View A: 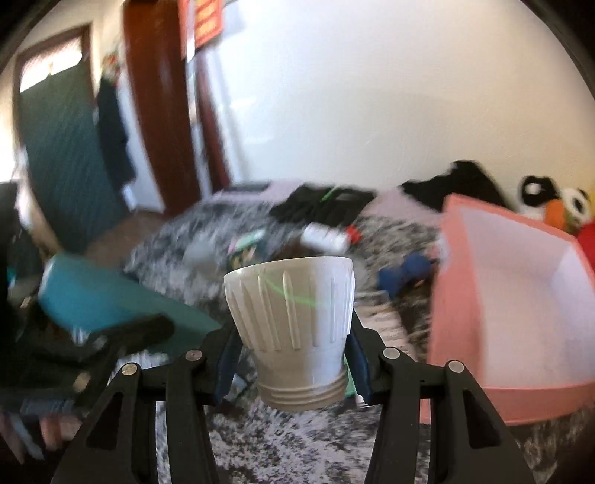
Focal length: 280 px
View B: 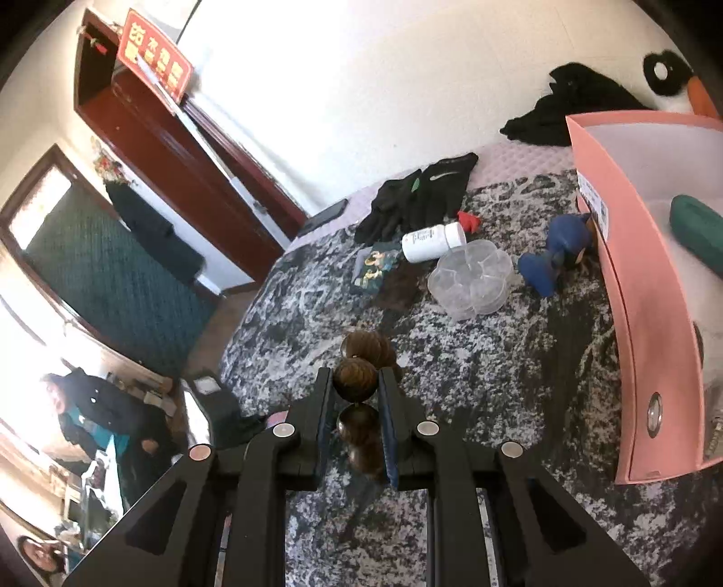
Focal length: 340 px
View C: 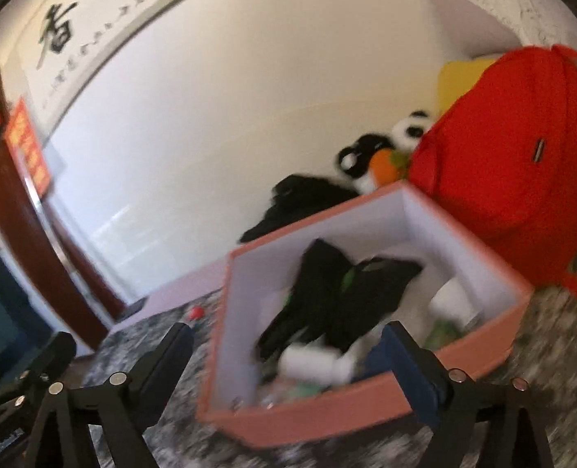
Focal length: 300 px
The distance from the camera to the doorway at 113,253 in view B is 169.5 centimetres.
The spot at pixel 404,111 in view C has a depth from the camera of 62.4 centimetres.
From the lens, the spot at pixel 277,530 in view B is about 4.5 centimetres away.
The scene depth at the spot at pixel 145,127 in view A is 132.4 centimetres.
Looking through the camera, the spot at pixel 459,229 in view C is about 29.6 centimetres away.
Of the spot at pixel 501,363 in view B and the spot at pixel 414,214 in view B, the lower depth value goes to the spot at pixel 501,363 in view B.
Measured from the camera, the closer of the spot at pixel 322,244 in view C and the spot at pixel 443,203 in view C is the spot at pixel 443,203 in view C.
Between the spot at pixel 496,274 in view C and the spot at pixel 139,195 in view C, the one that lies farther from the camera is the spot at pixel 139,195 in view C.
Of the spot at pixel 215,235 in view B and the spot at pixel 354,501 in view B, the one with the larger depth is the spot at pixel 215,235 in view B.
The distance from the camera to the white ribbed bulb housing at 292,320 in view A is 7.4 centimetres.
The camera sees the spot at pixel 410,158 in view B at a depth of 70.3 centimetres.
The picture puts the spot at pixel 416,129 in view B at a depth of 62.5 centimetres.
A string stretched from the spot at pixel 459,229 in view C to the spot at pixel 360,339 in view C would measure 18.9 centimetres.
